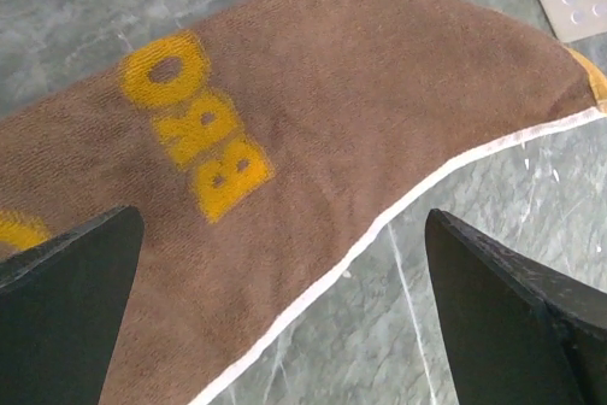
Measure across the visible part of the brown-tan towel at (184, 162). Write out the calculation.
Real size ≈ 13.1 cm
Opposite edges: (132, 55), (272, 339)
Size in the image = sqrt((272 - 132)^2 + (339 - 55)^2) = 317 px
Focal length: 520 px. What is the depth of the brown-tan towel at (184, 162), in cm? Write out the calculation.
Distance = focal length * real size / size in the image = 520 * 13.1 / 317 = 21.5 cm
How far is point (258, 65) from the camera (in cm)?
23.5
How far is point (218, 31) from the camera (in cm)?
22.5
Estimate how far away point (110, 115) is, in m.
0.20
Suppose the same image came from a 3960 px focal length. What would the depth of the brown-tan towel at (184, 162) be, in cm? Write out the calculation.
Distance = focal length * real size / size in the image = 3960 * 13.1 / 317 = 163.6 cm
